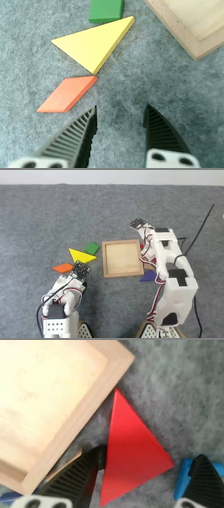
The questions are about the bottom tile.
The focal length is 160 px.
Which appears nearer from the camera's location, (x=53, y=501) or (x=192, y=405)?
(x=53, y=501)

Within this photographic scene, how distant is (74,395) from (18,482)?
0.076 meters

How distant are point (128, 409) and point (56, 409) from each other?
4.5 centimetres

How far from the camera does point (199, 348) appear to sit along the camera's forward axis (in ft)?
0.301

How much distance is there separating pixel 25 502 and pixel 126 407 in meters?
0.068

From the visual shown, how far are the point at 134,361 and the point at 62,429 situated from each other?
0.059 metres

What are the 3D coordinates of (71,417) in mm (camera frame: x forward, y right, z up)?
(94, -26, 4)

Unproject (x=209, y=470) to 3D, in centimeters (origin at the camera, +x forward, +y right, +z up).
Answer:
(9.3, 5.5, -2.7)

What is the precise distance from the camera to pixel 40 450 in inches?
4.42

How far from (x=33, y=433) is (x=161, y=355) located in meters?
0.095

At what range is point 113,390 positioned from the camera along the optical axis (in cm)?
9.8

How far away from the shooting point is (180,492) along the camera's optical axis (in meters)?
0.121

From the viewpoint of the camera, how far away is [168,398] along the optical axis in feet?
0.333

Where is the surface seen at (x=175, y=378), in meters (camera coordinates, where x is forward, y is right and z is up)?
(0.097, 0.037, 0.028)

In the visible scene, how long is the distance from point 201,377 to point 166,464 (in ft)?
0.201

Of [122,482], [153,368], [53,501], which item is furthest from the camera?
[122,482]

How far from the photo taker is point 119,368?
0.087 meters

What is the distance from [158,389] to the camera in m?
0.099

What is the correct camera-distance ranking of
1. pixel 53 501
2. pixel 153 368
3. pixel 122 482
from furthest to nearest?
pixel 122 482 → pixel 153 368 → pixel 53 501

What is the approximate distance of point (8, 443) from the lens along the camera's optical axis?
109mm

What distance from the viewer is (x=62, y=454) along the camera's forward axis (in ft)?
0.380

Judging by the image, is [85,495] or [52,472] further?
[52,472]

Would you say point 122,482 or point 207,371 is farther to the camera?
point 122,482
